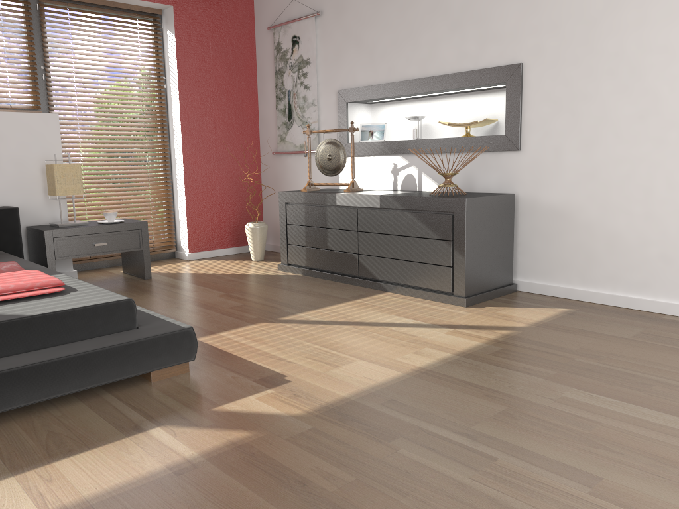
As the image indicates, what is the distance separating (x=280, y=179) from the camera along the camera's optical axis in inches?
210

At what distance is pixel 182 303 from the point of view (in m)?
3.53

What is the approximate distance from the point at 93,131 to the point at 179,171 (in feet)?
2.44

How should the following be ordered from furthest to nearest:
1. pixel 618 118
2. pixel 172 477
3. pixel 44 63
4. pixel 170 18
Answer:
pixel 170 18
pixel 44 63
pixel 618 118
pixel 172 477

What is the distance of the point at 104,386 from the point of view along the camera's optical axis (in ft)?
7.27

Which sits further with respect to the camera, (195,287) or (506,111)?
(195,287)

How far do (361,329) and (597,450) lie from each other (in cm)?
139

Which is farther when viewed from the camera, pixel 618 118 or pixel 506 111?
pixel 506 111

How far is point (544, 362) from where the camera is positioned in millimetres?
2370

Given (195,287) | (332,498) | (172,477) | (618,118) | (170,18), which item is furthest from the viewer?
(170,18)

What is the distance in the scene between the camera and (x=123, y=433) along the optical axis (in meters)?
1.83

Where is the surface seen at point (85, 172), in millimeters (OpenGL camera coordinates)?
(-1996, 645, -4629)

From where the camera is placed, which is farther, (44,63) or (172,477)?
(44,63)

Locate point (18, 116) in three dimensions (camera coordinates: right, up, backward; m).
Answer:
(-2.19, 0.94, -4.01)

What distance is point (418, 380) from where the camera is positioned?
2207 millimetres

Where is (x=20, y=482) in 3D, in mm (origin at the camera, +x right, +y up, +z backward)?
(-841, -603, -1553)

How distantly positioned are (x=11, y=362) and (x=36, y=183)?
8.44 ft

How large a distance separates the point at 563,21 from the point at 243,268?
2810mm

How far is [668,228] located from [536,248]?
741mm

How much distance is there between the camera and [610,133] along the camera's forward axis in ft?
10.3

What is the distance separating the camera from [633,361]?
2.36 m

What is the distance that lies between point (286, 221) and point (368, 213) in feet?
2.88

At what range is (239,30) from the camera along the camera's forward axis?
17.1 ft
